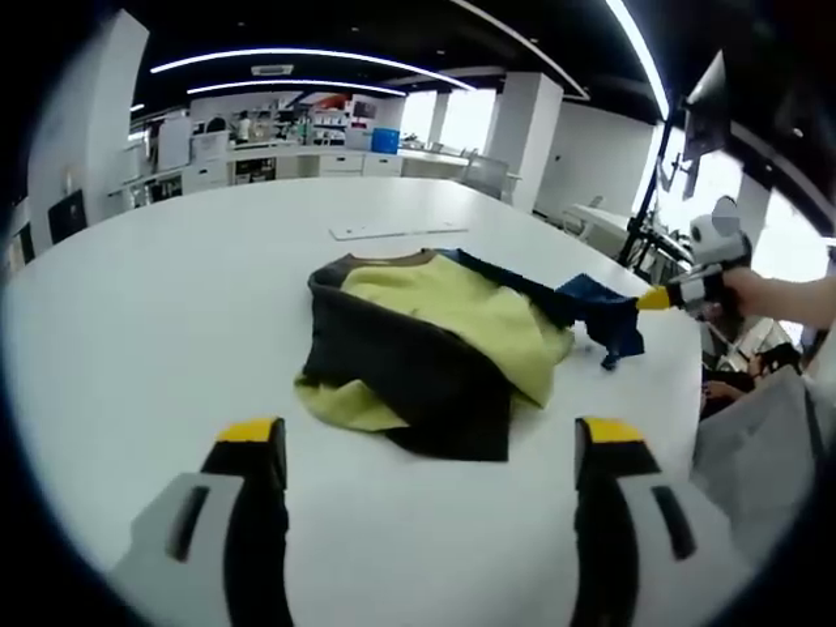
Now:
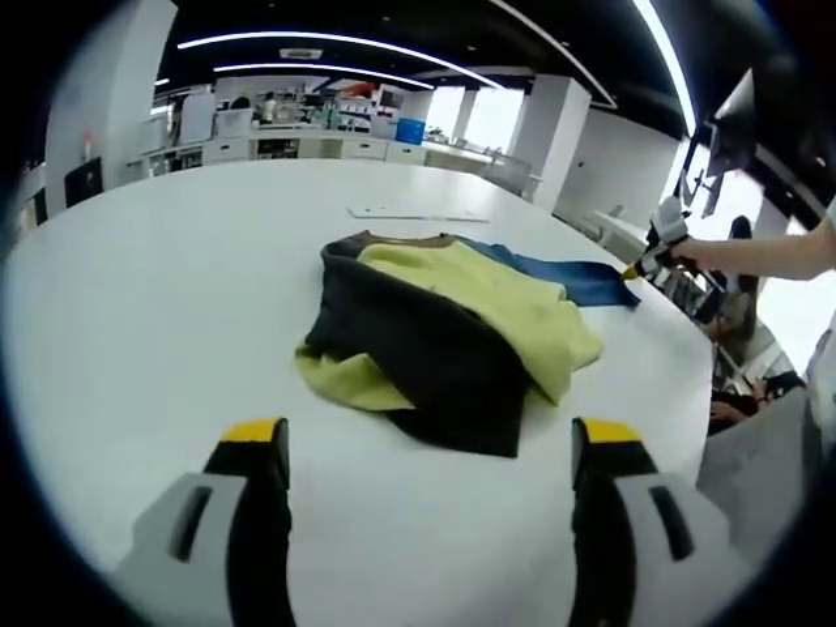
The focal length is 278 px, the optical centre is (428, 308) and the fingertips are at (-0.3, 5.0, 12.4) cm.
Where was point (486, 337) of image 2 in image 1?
[467, 355]
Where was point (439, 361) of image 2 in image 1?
[426, 381]
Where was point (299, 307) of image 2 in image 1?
[293, 337]
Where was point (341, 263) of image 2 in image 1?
[328, 293]
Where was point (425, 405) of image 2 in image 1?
[417, 422]
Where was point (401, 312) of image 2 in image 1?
[387, 339]
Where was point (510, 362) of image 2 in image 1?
[491, 375]
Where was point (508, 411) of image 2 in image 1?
[495, 418]
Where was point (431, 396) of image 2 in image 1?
[421, 413]
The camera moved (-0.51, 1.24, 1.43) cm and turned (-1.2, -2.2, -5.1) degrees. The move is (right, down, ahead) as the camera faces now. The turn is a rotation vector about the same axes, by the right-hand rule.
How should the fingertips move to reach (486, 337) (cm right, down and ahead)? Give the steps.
Match in image 1: (467, 355)
Lens distortion: small
Corrected for the turn = (467, 355) rotated by (1.2, 2.2, 5.1) degrees = (474, 353)
Disparity in y = 353 - 337 = 16 px
Pixels from centre = 353 - 308 = 45 px
Depth = (focal length × move down - pixels from centre × move ahead) / disparity = (278 × 1.24 - 45 × 1.43) / 16 = (344.72 - 64.35) / 16 = 280.37 / 16 = 17.5 cm
Right of the camera = (x - centre x) × depth / focal length = (486 - 428) × 17.5 / 278 = 3.7 cm
Down from the camera = (y - centre y) × depth / focal length = (337 - 308) × 17.5 / 278 = 1.8 cm
From the fingertips = (right, down, depth) - fingertips = (3.7, 1.8, 17.5) - (-0.3, 5.0, 12.4) = (4.0, -3.2, 5.1) cm
Between the fingers? no
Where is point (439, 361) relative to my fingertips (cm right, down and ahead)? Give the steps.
Match in image 1: (426, 381)
Lens distortion: too large to triangulate
Depth by eye ≈ 16.5 cm
Right of the camera = (x - centre x) × depth / focal length = (439 - 428) × 16.5 / 278 = 0.7 cm
Down from the camera = (y - centre y) × depth / focal length = (361 - 308) × 16.5 / 278 = 3.1 cm
From the fingertips = (right, down, depth) - fingertips = (0.7, 3.1, 16.5) - (-0.3, 5.0, 12.4) = (1.0, -1.9, 4.1) cm
Between the fingers? no
